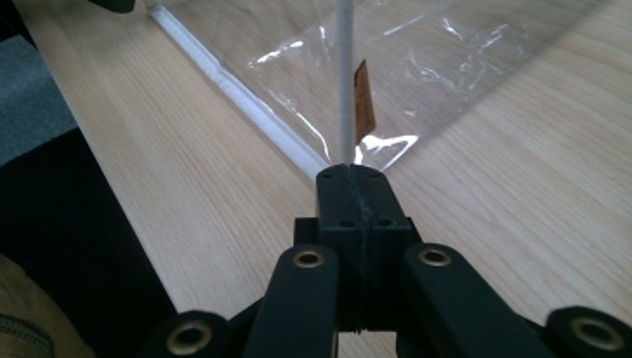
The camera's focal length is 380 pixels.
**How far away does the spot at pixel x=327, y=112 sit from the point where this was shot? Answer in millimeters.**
185 millimeters

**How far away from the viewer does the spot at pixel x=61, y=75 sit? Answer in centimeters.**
23.8 centimeters

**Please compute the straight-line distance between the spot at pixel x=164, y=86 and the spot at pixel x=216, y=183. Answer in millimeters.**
80 millimeters

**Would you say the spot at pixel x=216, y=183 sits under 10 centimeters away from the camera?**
nope

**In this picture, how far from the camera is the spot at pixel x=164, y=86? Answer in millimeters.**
220 millimeters

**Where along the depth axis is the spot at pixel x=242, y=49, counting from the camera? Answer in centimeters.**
22.4 centimeters

